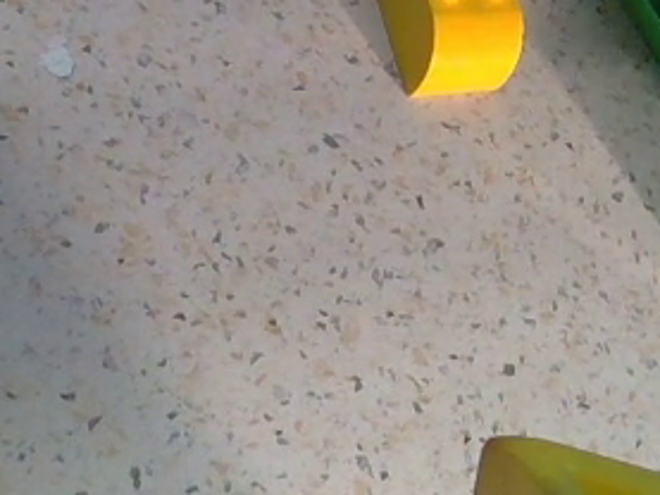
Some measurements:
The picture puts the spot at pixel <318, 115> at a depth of 24 cm.
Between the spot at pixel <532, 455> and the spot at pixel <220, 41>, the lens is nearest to the spot at pixel <532, 455>.
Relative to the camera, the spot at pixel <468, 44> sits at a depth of 25 cm.
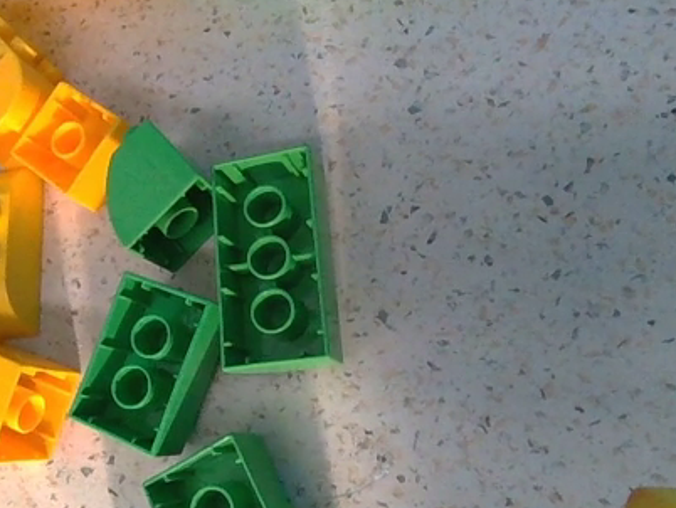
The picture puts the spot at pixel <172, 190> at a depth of 19 cm.
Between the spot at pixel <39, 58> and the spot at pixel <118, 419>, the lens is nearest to the spot at pixel <118, 419>.
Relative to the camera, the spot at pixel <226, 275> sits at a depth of 19 cm.
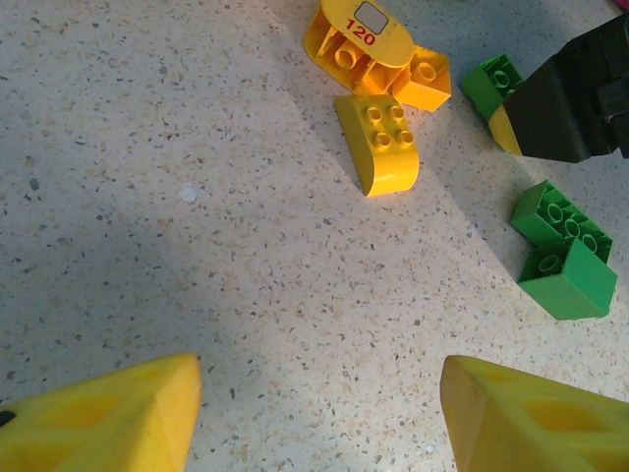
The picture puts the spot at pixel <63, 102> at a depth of 18 cm.
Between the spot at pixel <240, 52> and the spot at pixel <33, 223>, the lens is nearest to the spot at pixel <33, 223>.
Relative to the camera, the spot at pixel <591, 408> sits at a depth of 6 cm.
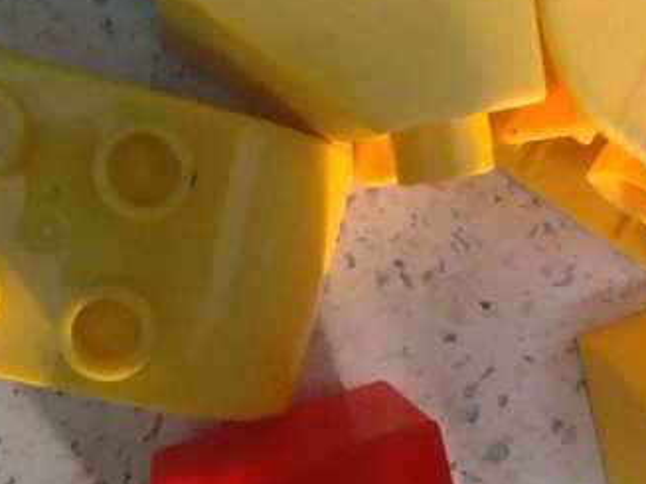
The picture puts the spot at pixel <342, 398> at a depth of 10 cm.
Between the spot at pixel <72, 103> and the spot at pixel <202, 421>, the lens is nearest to the spot at pixel <72, 103>.
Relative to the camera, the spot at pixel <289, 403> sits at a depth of 9 cm.
